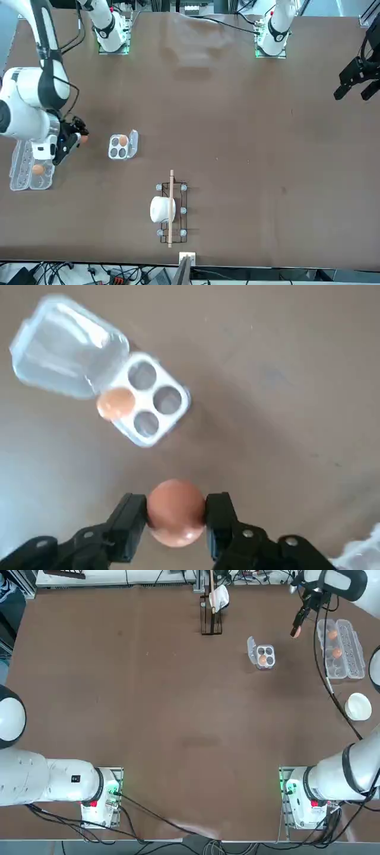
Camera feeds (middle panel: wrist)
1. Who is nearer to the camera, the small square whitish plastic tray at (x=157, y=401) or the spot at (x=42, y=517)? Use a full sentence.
Between the small square whitish plastic tray at (x=157, y=401) and the spot at (x=42, y=517), the one that comes first in depth is the small square whitish plastic tray at (x=157, y=401).
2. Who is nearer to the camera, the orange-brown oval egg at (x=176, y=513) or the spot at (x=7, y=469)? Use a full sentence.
Between the orange-brown oval egg at (x=176, y=513) and the spot at (x=7, y=469), the one that comes first in depth is the orange-brown oval egg at (x=176, y=513).
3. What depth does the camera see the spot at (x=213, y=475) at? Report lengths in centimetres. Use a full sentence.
The spot at (x=213, y=475) lies at roughly 35.1 cm from the camera.
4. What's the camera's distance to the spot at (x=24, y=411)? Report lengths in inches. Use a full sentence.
From the lens, the spot at (x=24, y=411) is about 15.2 in away.
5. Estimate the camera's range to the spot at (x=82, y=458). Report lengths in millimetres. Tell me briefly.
The spot at (x=82, y=458) sits 386 mm from the camera.
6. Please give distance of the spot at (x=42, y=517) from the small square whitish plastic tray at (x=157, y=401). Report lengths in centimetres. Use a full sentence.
The Euclidean distance from the spot at (x=42, y=517) to the small square whitish plastic tray at (x=157, y=401) measures 33.8 cm.
